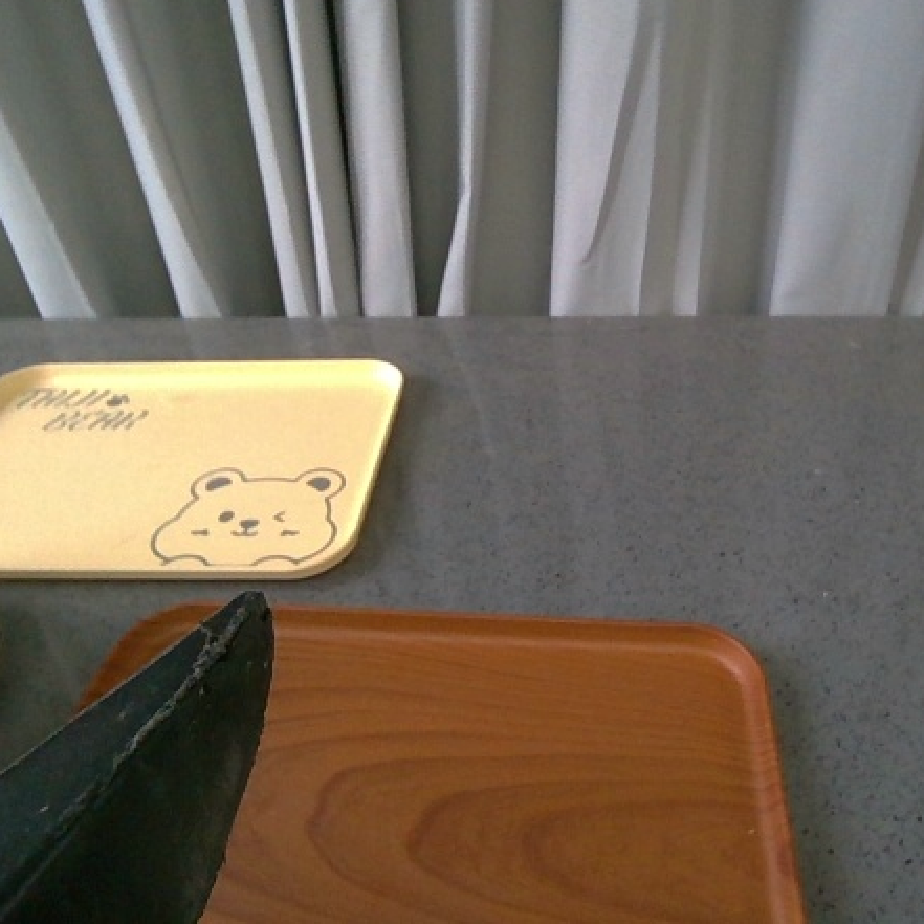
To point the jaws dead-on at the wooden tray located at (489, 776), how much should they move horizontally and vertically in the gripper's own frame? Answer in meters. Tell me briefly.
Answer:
Move 0.033 meters left and 0.228 meters down.
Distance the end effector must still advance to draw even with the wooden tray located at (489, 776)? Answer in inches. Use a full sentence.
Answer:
Moving straight along its axis, the tool tip reaches the level of the wooden tray located at (489, 776) after 6.0 inches.
